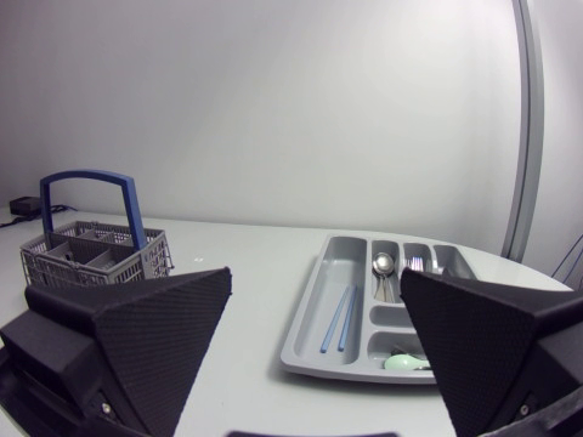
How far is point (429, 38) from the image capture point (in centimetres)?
63.3

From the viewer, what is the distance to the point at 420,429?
0.615 feet

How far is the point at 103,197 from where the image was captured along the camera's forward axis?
85.7cm

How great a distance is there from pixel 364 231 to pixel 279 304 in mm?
473

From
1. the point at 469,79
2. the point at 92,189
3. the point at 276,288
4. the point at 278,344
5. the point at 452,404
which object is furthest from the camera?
the point at 92,189

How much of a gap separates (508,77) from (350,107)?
1.938 ft

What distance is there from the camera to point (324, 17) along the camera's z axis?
64.8 cm

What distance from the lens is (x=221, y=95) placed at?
73.7 centimetres

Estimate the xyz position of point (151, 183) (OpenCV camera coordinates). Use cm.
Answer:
(-46.8, -10.8, 83.0)

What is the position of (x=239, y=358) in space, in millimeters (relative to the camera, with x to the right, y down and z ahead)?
(-66, 171, 303)

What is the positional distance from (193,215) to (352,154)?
525 mm

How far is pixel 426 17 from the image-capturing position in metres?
0.611

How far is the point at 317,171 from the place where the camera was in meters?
0.783

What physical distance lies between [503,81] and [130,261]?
3.545ft

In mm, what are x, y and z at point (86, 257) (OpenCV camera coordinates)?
(-345, 70, 367)

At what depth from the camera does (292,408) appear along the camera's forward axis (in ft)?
0.760

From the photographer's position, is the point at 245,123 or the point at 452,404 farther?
the point at 245,123

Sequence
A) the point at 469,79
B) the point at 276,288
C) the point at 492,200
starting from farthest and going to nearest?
the point at 492,200, the point at 469,79, the point at 276,288

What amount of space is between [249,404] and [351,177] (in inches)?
26.16

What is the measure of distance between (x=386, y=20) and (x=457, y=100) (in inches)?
13.01

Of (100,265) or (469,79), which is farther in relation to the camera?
(469,79)

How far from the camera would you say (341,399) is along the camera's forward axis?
241 mm

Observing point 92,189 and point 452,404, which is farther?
point 92,189
